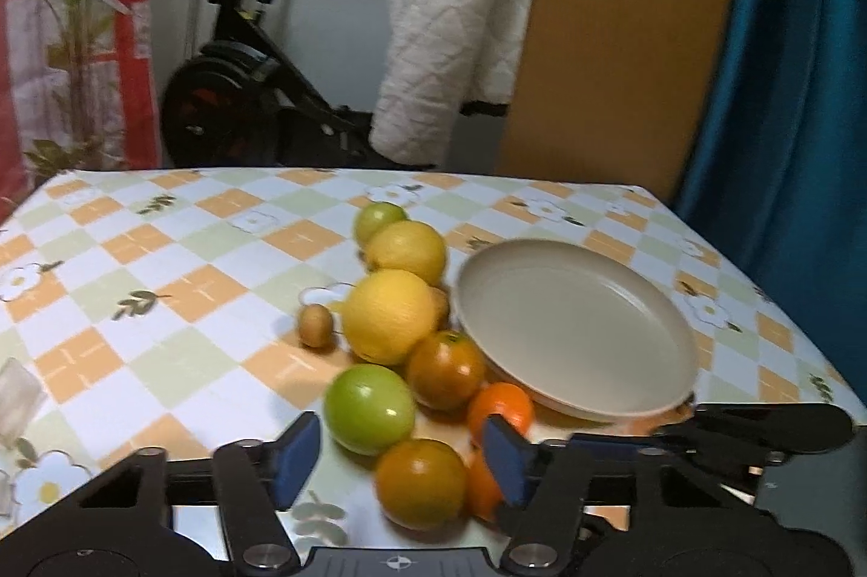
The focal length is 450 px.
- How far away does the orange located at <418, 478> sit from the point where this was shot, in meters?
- It's about 0.182 meters away.
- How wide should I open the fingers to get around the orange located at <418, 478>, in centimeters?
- Around 4.0 centimeters, I'd say.
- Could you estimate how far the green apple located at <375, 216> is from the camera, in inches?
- I'd estimate 13.8 inches.
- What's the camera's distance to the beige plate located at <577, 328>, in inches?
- Close to 12.9 inches.
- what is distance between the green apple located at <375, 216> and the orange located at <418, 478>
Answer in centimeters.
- 22.5 centimeters
